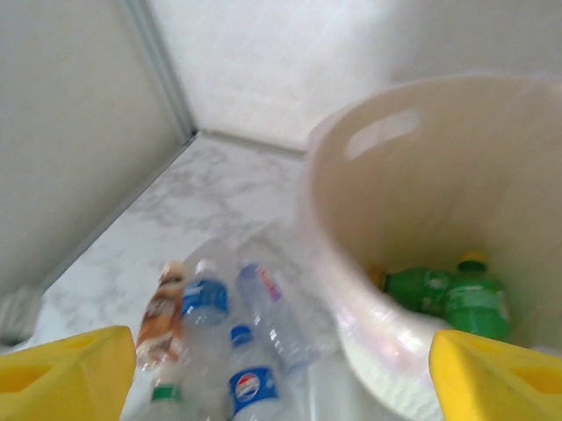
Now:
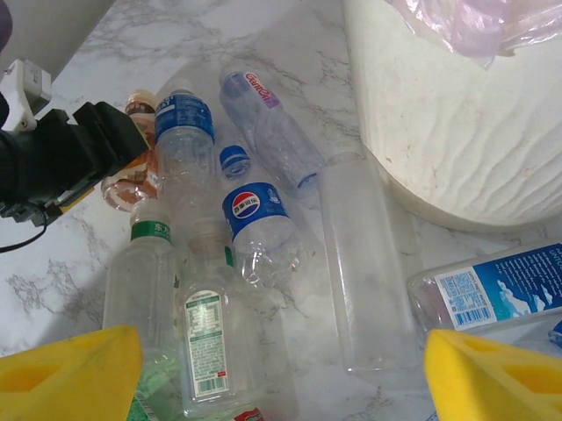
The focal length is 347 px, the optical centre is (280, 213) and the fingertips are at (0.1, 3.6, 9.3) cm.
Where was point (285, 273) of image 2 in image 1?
out of view
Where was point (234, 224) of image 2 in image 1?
[236, 402]
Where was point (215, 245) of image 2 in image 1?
[219, 417]
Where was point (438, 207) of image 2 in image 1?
[393, 410]
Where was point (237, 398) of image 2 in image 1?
out of view
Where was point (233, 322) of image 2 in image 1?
out of view
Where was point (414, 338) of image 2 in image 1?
out of view
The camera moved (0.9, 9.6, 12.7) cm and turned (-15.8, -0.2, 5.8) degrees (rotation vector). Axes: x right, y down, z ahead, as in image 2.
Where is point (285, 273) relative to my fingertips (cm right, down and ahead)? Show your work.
Match in image 1: out of view, so can't triangulate
Depth by eye ≈ 31.8 cm
Right of the camera = (x - centre x) * depth / focal length = (285 - 280) * 31.8 / 347 = 0.5 cm
Down from the camera = (y - centre y) * depth / focal length = (273 - 213) * 31.8 / 347 = 5.5 cm
From the fingertips = (right, down, depth) - fingertips = (0.5, 5.5, 31.8) - (0.1, 3.6, 9.3) = (0.4, 1.9, 22.5) cm
Between the fingers? no
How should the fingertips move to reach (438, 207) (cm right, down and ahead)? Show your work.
Match in image 1: (393, 410)
Lens distortion: small
Corrected for the turn = (393, 410) rotated by (15.8, 0.2, -5.8) degrees = (396, 288)
Shift in y = 288 - 207 = 81 px
Pixels from centre = 288 - 213 = 75 px
Depth = (focal length * move down - pixels from centre * move ahead) / shift = (347 * 9.6 - 75 * 12.7) / 81 = (3331.2 - 952.5) / 81 = 2378.7 / 81 = 29.4 cm
Right of the camera = (x - centre x) * depth / focal length = (438 - 280) * 29.4 / 347 = 13.4 cm
Down from the camera = (y - centre y) * depth / focal length = (207 - 213) * 29.4 / 347 = -0.5 cm
From the fingertips = (right, down, depth) - fingertips = (13.4, -0.5, 29.4) - (0.1, 3.6, 9.3) = (13.3, -4.1, 20.1) cm
Between the fingers? no
